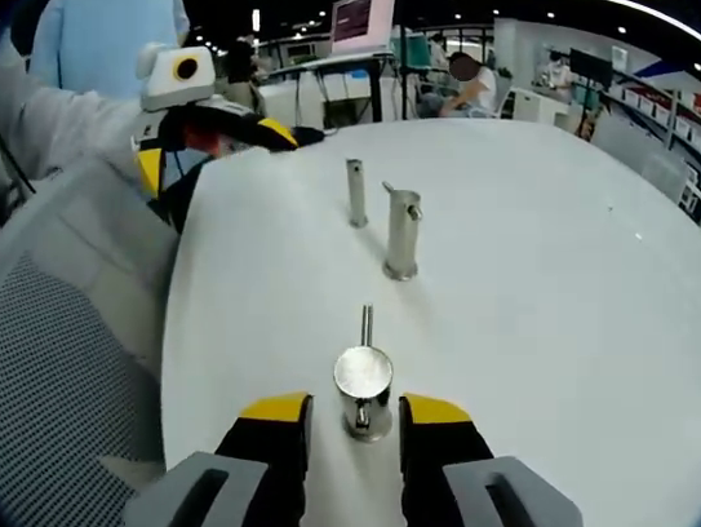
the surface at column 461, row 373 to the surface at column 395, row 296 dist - 7cm
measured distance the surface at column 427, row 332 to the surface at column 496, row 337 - 5cm
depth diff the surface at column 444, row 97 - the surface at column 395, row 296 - 158cm
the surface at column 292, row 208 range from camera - 30cm
